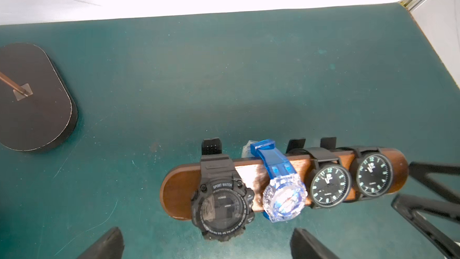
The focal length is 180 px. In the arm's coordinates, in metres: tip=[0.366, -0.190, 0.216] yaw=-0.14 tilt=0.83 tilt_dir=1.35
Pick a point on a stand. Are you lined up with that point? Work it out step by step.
Stand: at (179, 188)
Spot straight below the gripper: (202, 230)
Offset right in the image ≈ -0.020 m
Offset up in the image ≈ 0.030 m
Image right, in the arm's axes = (cos(yaw), sin(yaw)) = (cos(-0.14), sin(-0.14)) = (0.990, -0.140)
Image up, in the arm's axes = (-sin(yaw), cos(yaw)) = (0.140, 0.990)
Move = offset right × image right + offset up × image up = -0.020 × (0.990, -0.140) + 0.030 × (0.140, 0.990) = (-0.016, 0.033) m
New position = tip + move = (0.366, -0.190) + (-0.016, 0.033) = (0.350, -0.157) m
Distance to move = √((-0.016)² + 0.033²) = 0.037 m
Lined up (within 0.02 m)? 0.037 ≥ 0.02, so no
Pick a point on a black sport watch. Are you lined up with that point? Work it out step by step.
Black sport watch: at (222, 205)
Spot straight below the gripper: (202, 230)
Offset right in the image ≈ 0.015 m
Offset up in the image ≈ 0.016 m
Image right, in the arm's axes = (cos(yaw), sin(yaw)) = (cos(-0.14), sin(-0.14)) = (0.990, -0.140)
Image up, in the arm's axes = (-sin(yaw), cos(yaw)) = (0.140, 0.990)
Move = offset right × image right + offset up × image up = 0.015 × (0.990, -0.140) + 0.016 × (0.140, 0.990) = (0.017, 0.014) m
New position = tip + move = (0.366, -0.190) + (0.017, 0.014) = (0.383, -0.176) m
Distance to move = √(0.017² + 0.014²) = 0.022 m
Lined up (within 0.02 m)? 0.022 ≥ 0.02, so no
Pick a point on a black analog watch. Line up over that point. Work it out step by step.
Black analog watch: at (330, 186)
Spot straight below the gripper: (202, 230)
Offset right in the image ≈ 0.114 m
Offset up in the image ≈ 0.031 m
Image right, in the arm's axes = (cos(yaw), sin(yaw)) = (cos(-0.14), sin(-0.14)) = (0.990, -0.140)
Image up, in the arm's axes = (-sin(yaw), cos(yaw)) = (0.140, 0.990)
Move = offset right × image right + offset up × image up = 0.114 × (0.990, -0.140) + 0.031 × (0.140, 0.990) = (0.117, 0.015) m
New position = tip + move = (0.366, -0.190) + (0.117, 0.015) = (0.483, -0.175) m
Distance to move = √(0.117² + 0.015²) = 0.118 m
Lined up before the move (within 0.02 m)? 0.118 ≥ 0.02, so no
